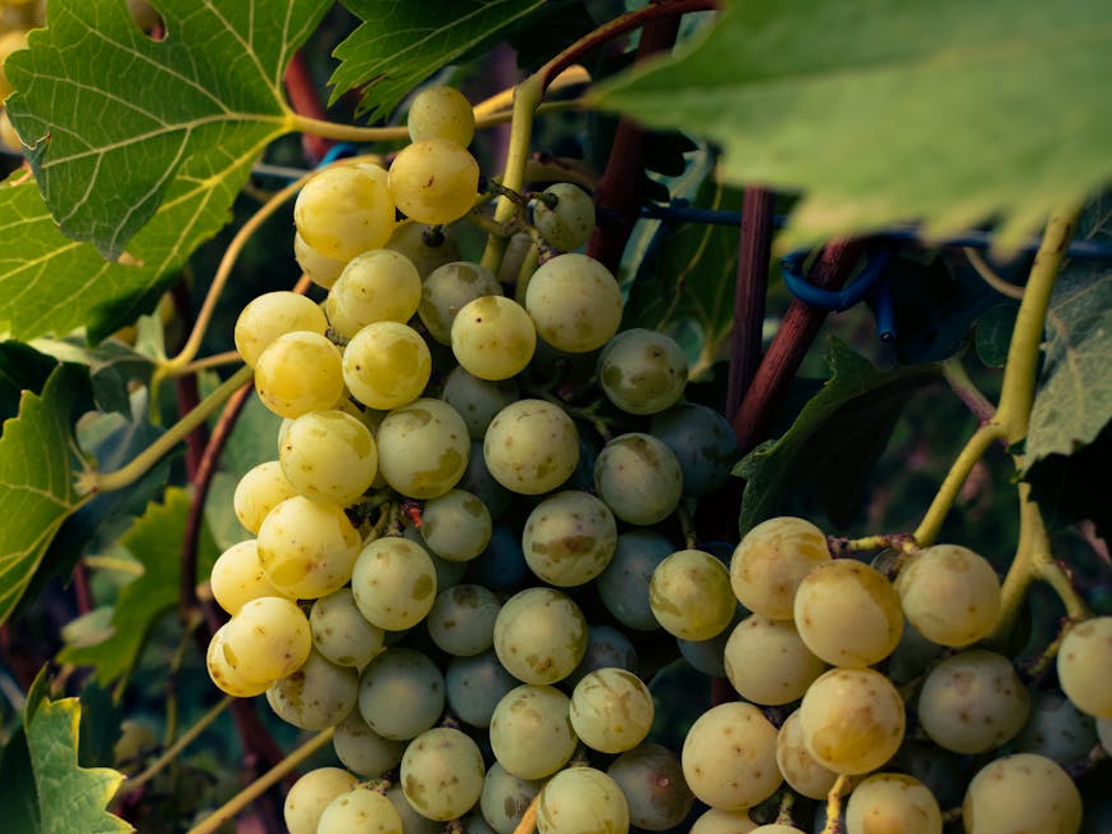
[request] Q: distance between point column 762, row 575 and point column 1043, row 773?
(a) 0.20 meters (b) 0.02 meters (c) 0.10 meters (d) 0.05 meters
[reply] d
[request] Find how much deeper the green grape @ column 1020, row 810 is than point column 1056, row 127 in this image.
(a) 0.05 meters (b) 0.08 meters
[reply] a
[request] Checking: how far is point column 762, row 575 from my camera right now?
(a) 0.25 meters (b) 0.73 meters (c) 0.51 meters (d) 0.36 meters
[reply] a
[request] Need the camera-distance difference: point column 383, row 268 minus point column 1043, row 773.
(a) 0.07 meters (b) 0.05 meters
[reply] b
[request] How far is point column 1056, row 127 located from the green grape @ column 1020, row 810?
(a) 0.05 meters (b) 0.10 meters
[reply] b
